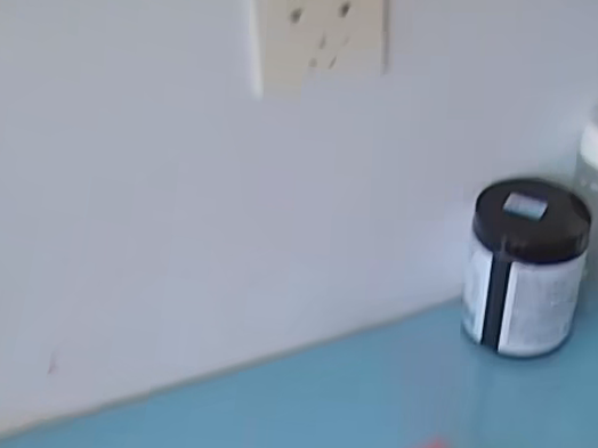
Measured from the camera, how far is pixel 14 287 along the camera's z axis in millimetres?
571

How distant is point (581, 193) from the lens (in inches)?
22.79

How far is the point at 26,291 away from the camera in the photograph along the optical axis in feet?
1.882

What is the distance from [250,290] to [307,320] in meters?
0.055

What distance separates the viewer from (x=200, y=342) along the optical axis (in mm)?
617

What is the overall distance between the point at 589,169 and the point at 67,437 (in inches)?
17.47

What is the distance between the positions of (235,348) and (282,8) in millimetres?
284

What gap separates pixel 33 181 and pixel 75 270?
0.074m

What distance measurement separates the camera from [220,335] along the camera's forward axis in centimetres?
61.8

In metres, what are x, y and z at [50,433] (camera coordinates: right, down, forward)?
(-0.178, 0.154, 0.607)

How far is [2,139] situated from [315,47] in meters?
0.207

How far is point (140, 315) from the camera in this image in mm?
600

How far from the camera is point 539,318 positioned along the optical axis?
57.5 centimetres

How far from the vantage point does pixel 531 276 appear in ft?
1.778

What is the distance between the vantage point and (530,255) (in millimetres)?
540

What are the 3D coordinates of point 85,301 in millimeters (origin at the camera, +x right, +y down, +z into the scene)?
(-150, 55, 587)

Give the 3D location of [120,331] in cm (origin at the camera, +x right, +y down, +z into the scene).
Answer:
(-12.8, 7.9, 60.1)
